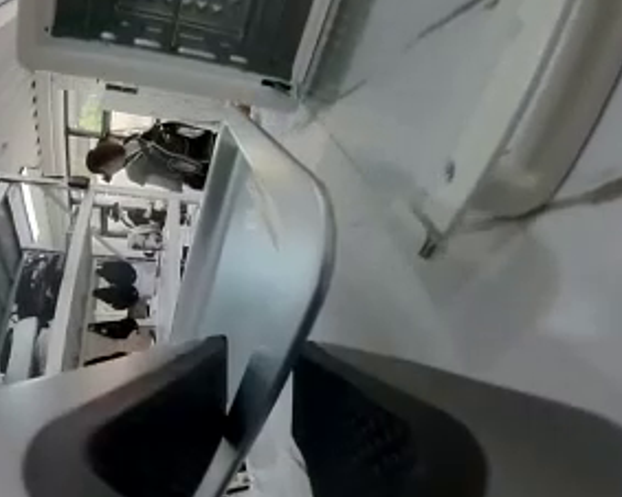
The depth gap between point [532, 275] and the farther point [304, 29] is 0.13 m.
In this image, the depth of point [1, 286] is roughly 1.27 m.
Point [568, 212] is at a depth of 0.12 m.
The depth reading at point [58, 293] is 1.09 m.
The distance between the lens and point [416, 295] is 0.20 m.
